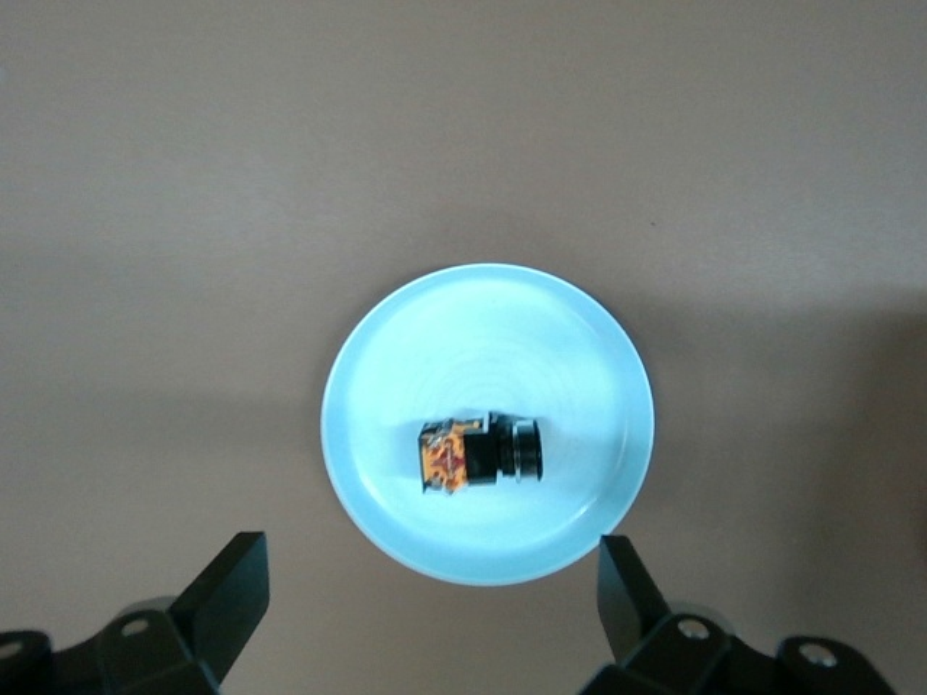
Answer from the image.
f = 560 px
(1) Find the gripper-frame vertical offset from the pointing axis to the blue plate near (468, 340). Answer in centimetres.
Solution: 5.6 cm up
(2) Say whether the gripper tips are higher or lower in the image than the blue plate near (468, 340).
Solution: Lower
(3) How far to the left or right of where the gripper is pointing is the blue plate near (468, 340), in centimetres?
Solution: 1.0 cm right
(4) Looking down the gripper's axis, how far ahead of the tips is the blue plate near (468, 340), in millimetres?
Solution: About 162 mm
